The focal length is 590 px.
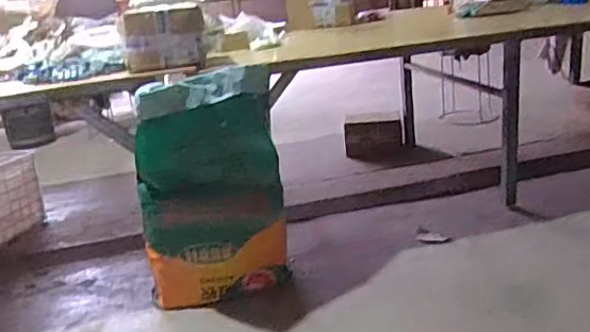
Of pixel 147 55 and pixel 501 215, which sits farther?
pixel 501 215

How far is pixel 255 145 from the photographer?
176.9cm

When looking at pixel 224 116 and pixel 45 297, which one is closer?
pixel 224 116

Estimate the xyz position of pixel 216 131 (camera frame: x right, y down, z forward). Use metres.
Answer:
(-0.223, -0.099, 1.694)

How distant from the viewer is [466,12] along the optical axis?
2.501 meters

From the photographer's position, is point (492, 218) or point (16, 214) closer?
point (492, 218)

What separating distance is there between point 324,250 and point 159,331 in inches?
26.07

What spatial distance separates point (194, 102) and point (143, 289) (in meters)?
0.696

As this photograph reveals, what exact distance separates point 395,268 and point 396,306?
204mm

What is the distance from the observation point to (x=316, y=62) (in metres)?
1.794

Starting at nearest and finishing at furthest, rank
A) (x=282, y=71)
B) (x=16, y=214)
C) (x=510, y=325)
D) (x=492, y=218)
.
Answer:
(x=510, y=325), (x=282, y=71), (x=492, y=218), (x=16, y=214)

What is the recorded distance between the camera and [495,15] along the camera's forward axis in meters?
2.517

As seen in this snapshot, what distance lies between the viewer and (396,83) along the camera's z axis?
2.855 m

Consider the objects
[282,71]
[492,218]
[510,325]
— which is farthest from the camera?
[492,218]

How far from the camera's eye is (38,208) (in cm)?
239.3

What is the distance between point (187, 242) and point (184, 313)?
0.680 feet

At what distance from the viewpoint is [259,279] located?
1826 mm

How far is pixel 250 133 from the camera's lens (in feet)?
5.777

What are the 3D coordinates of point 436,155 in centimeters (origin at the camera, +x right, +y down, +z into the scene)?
(67.5, -4.8, 284.3)

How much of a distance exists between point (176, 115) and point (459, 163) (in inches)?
61.78

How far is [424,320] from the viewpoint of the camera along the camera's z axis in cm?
153.0

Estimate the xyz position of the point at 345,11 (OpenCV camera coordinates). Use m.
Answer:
(0.213, -0.654, 2.506)

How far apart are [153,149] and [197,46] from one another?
0.355 metres
